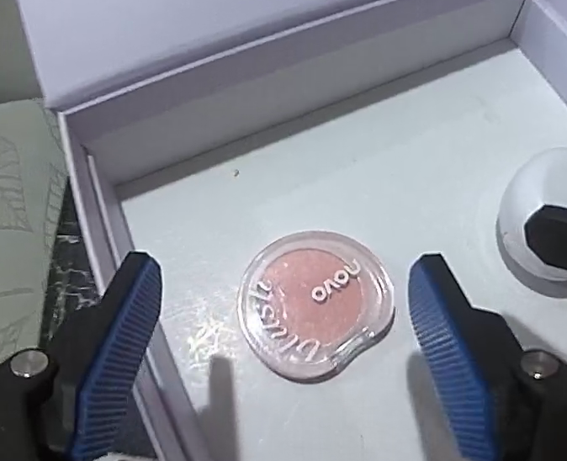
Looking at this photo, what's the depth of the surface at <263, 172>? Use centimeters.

21.8 cm

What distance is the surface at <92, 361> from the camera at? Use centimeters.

8.7 cm

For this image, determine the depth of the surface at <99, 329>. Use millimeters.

95 mm

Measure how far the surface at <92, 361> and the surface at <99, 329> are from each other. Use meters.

0.009 m

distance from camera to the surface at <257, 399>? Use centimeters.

18.3 cm

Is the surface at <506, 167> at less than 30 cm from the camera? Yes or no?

Yes

